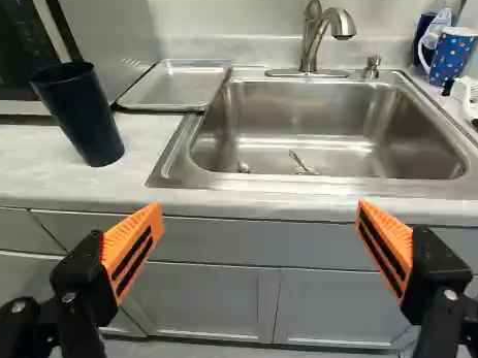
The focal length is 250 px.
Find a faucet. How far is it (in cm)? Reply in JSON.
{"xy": [313, 33], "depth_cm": 67.0}
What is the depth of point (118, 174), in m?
0.458
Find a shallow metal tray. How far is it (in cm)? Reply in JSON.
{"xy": [176, 87], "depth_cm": 72.2}
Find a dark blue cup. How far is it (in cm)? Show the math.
Position in the image: (82, 112)
Endpoints: (59, 126), (104, 95)
Size in the image = sqrt((104 - 59)^2 + (126 - 95)^2) = 55 px
Physical size: about 8.6 cm
Distance = focal length * physical size / size in the image = 250 * 8.6 / 55 = 39.1 cm
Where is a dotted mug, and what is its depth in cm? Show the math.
Position in the image: (451, 53)
Endpoints: (436, 48), (466, 63)
Size in the image = sqrt((466 - 436)^2 + (63 - 48)^2) = 34 px
Physical size: about 8.5 cm
Distance = focal length * physical size / size in the image = 250 * 8.5 / 34 = 62.5 cm
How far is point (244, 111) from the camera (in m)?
0.813
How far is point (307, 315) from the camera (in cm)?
68.3
